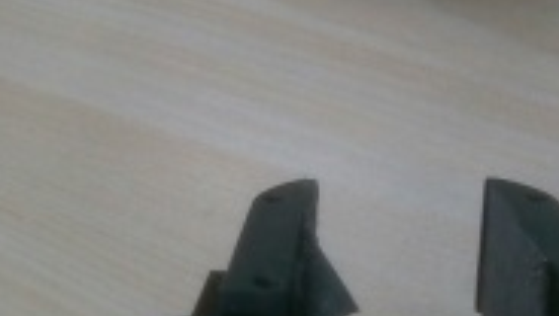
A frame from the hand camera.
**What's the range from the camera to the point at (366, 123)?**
~169 millimeters.

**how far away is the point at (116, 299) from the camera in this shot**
~175 millimeters.

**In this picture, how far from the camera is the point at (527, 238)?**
~81 millimeters.

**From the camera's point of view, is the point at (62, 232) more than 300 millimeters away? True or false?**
False.

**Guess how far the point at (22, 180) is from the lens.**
~207 millimeters.

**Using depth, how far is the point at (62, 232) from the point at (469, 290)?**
~115 millimeters.

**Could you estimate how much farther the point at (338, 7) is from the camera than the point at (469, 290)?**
~49 millimeters.

